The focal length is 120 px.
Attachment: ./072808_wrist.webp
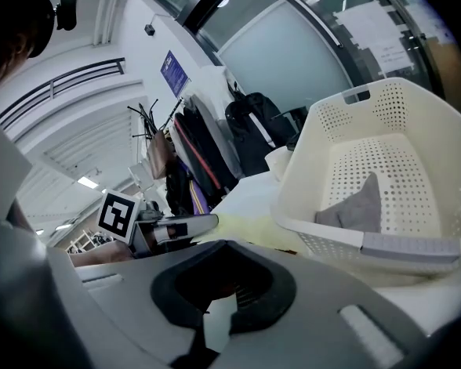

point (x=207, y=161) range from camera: 81.0 centimeters
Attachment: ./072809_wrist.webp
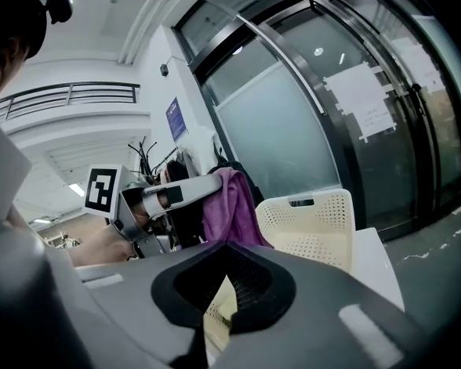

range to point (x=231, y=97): 114.6 centimeters
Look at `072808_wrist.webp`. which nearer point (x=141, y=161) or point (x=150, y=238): point (x=150, y=238)
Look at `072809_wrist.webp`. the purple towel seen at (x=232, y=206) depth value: 16.3 centimeters
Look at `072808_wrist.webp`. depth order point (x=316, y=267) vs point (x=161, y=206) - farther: point (x=161, y=206)
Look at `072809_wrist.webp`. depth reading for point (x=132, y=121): 143.2 centimeters
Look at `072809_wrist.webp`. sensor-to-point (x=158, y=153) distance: 159.9 centimeters
